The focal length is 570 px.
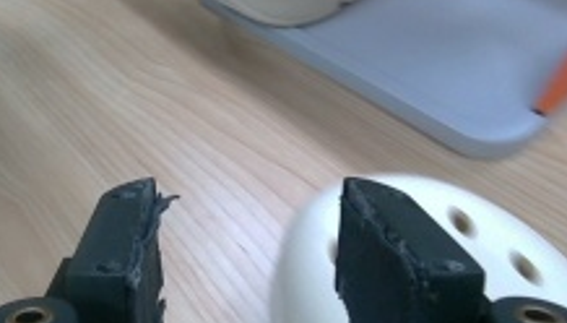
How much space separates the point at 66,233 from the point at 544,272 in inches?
8.20

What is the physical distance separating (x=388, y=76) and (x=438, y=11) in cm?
5.9

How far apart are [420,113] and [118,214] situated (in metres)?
0.223

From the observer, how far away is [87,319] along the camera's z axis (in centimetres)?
6.9

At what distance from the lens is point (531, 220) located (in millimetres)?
254

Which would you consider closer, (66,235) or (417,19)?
(66,235)

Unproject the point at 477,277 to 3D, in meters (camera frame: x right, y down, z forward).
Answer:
(0.024, 0.015, 0.074)

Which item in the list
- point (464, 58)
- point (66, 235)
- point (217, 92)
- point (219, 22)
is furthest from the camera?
point (219, 22)

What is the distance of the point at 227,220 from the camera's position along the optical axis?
10.54 inches

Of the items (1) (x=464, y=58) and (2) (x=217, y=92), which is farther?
(2) (x=217, y=92)

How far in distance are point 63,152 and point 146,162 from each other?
5.3 centimetres

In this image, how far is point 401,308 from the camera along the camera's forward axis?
3.08 inches

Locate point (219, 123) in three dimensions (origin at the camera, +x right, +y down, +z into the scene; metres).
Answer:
(-0.036, -0.020, 0.310)

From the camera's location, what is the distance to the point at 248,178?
28.3 cm

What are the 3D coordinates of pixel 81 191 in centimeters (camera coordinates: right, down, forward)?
(-10.7, 1.6, 28.8)

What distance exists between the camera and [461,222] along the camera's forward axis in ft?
0.603

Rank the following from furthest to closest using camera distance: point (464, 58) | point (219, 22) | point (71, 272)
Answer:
point (219, 22), point (464, 58), point (71, 272)

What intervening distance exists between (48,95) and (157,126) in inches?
3.38

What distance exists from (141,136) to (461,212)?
18.6cm

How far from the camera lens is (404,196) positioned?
0.097 m

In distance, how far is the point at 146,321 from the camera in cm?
7.8

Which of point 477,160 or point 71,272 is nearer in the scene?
point 71,272

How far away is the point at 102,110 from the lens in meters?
0.328
